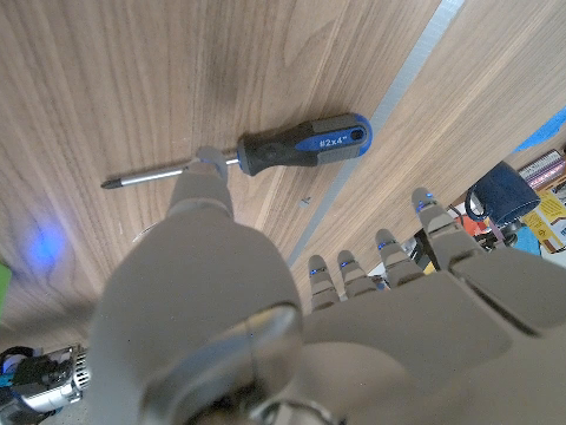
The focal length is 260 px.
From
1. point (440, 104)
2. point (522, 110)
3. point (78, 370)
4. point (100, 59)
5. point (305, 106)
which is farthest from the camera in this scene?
point (78, 370)

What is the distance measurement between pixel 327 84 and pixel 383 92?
5.4cm

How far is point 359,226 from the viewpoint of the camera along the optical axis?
396 millimetres

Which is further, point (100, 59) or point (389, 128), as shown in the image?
point (389, 128)

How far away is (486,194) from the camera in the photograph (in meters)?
0.458

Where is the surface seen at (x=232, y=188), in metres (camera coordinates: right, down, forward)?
(-0.047, -0.021, 0.261)

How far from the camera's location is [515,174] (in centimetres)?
44.1

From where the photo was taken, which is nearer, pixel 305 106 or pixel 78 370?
pixel 305 106

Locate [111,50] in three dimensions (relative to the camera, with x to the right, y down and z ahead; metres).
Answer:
(-0.090, -0.079, 0.155)

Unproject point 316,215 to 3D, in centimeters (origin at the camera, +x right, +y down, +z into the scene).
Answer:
(4.5, 0.4, 33.8)

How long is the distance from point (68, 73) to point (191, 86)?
6.1 cm

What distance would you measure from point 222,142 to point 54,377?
0.325m

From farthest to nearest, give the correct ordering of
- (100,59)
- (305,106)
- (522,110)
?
(522,110) → (305,106) → (100,59)

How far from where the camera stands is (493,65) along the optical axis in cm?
21.8

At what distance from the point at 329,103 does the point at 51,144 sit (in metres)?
0.192

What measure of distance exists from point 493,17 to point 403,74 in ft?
0.230

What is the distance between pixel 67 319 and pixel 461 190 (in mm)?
604

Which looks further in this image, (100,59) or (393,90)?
(393,90)

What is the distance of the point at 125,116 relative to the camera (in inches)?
7.23

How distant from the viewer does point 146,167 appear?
0.219 metres

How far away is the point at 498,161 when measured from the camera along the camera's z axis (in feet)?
1.150

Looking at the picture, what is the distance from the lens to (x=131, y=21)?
14.7 centimetres

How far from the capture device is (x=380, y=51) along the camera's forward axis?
186 millimetres
